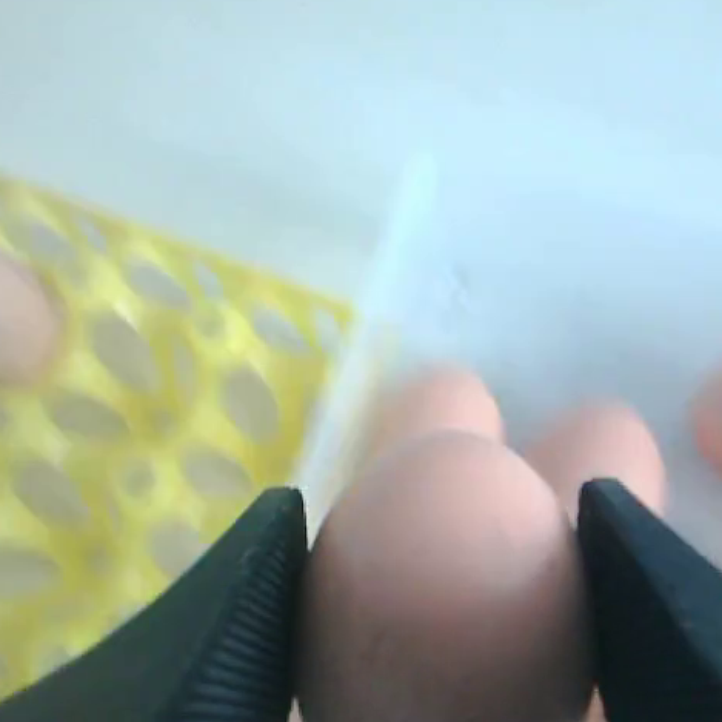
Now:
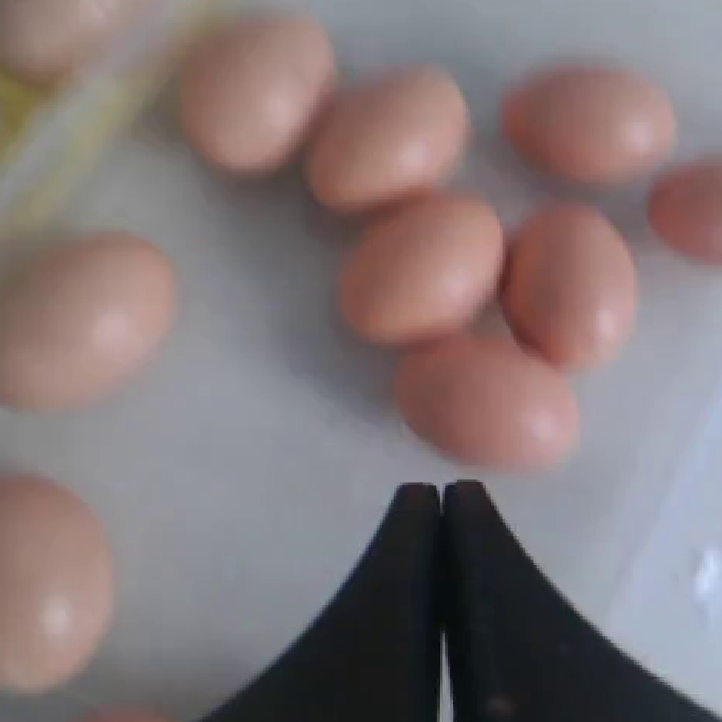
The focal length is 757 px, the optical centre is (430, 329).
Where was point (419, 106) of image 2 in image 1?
[604, 453]
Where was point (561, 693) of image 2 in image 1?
on the gripper
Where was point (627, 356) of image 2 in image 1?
out of view
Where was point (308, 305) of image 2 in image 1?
hidden
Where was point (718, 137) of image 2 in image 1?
out of view
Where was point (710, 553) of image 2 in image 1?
out of view
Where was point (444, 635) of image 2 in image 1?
on the gripper
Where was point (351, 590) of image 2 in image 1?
on the gripper
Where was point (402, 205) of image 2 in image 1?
hidden
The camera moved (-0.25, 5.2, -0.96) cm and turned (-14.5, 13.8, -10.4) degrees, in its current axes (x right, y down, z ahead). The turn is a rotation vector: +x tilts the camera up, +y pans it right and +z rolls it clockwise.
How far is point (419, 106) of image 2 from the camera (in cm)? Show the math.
Same point in image 1: (604, 453)
Lens distortion: small
Without the rotation = (604, 453) rotated by (14.5, -13.8, 10.4) degrees = (411, 272)
Parallax in y = 272 - 106 = 166 px
Pixels from centre = 272 - 329 = -57 px
Depth = (focal length * move down - pixels from centre * move ahead) / parallax = (757 * 5.2 - (-57) * (-0.96)) / 166 = (3936.4 - 54.72) / 166 = 3881.68 / 166 = 23.4 cm
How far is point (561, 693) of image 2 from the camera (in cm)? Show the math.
Same point in image 1: it moves with the camera, so can't triangulate
Estimated depth ≈ 6.5 cm
